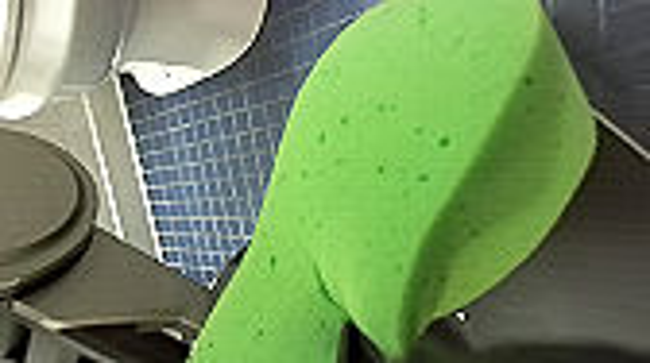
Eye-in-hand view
(1) For this image, is the camera closer to the spot at pixel (71, 48) or not, when compared with the spot at pixel (106, 167)? Answer yes or no.
Solution: Yes.
(2) depth check: the spot at pixel (199, 222) beyond the spot at pixel (71, 179)? Answer yes or no.
Solution: Yes.
(3) Is the gap between the camera and the spot at pixel (276, 83) smaller than 34 cm? Answer yes or no.
Solution: No.
(4) Identify the one closer to the camera: the spot at pixel (129, 94) or the spot at pixel (63, 71).
Solution: The spot at pixel (63, 71) is the nearer one.
